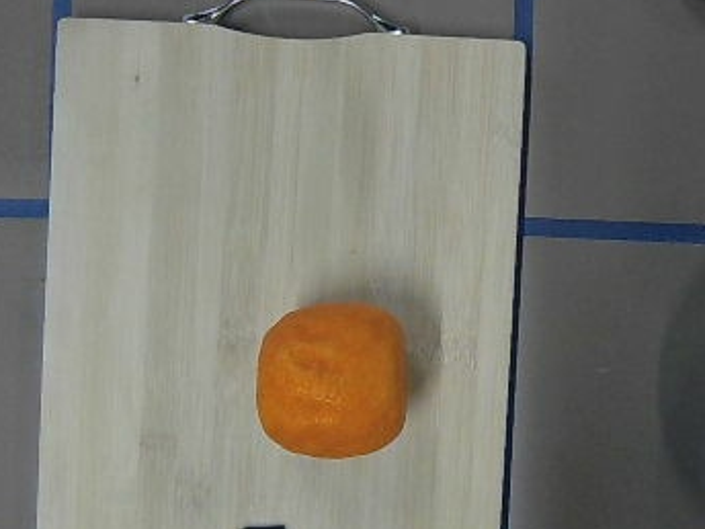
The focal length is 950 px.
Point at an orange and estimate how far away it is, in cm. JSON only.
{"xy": [330, 363], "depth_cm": 43.5}
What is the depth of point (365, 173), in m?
0.491
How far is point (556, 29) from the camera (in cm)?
49.4
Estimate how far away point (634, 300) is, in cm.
50.1
